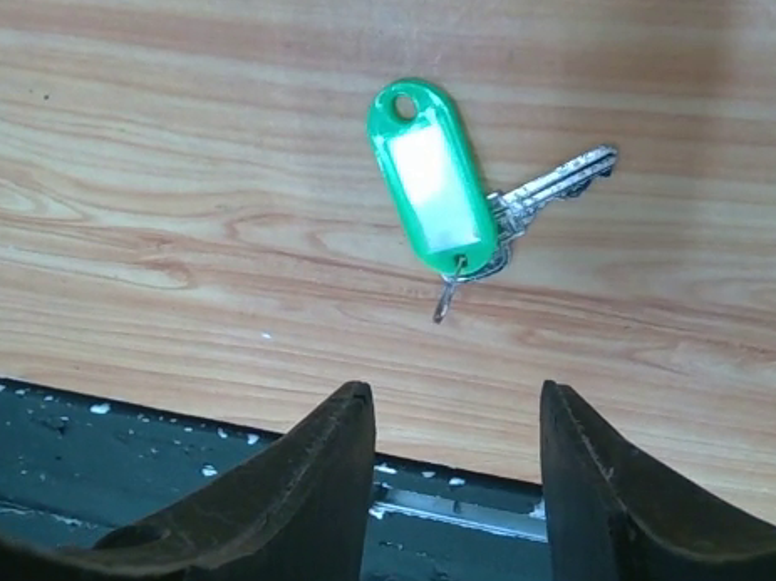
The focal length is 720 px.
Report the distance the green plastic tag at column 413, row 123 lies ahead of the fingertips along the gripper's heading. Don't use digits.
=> fifty-four millimetres
